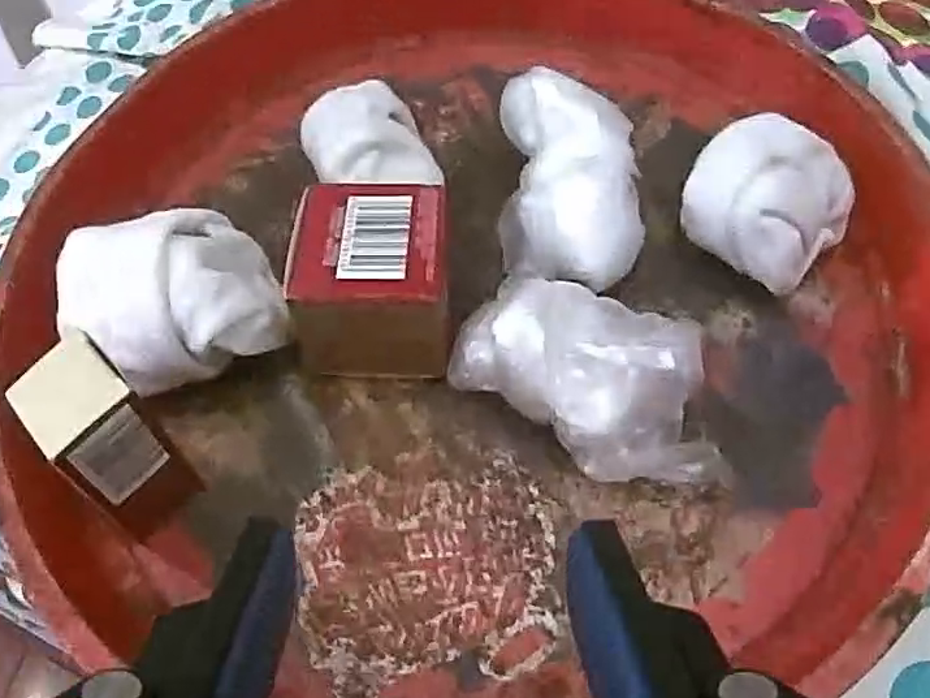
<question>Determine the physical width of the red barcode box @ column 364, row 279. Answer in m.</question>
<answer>Just about 0.05 metres.</answer>
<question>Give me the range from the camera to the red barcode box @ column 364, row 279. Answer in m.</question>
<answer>0.22 metres, roughly.</answer>
